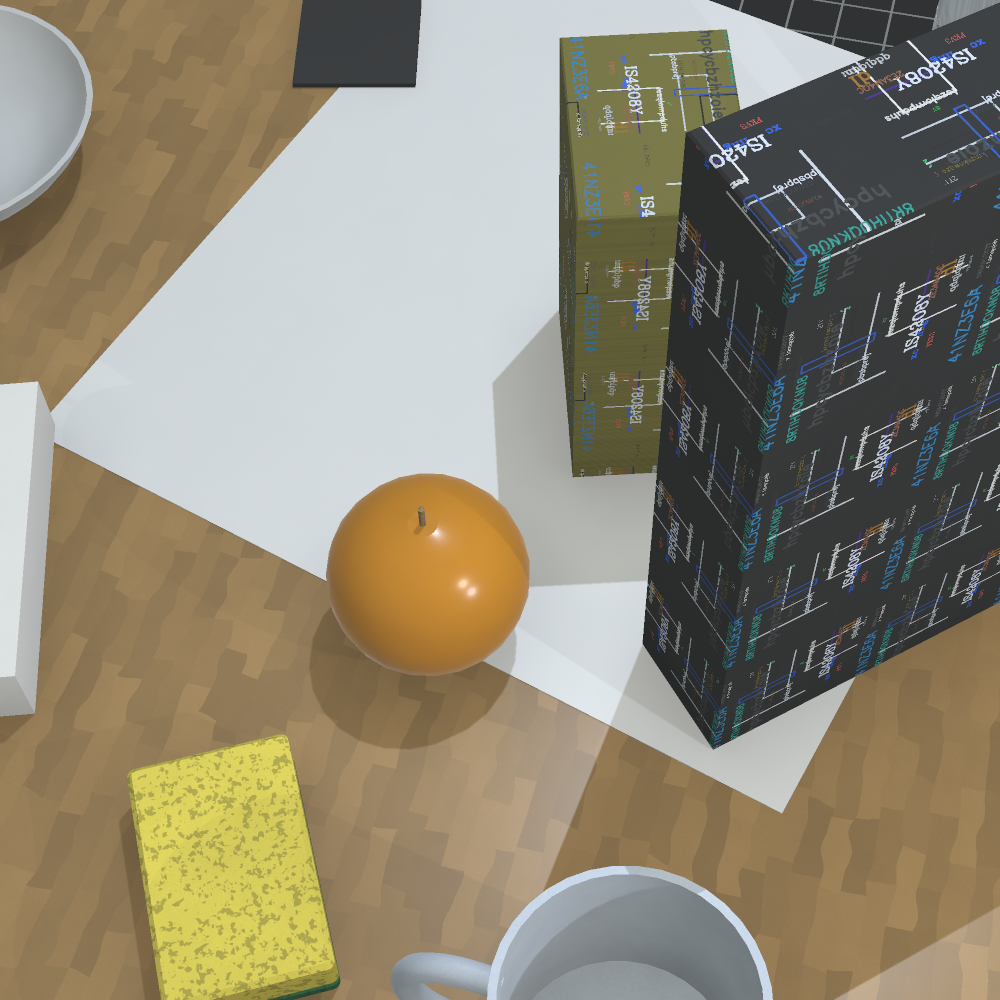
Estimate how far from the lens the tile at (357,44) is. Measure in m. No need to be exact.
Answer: 0.93
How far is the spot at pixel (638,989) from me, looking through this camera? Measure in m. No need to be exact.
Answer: 0.65
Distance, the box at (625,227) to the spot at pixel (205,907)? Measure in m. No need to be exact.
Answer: 0.29
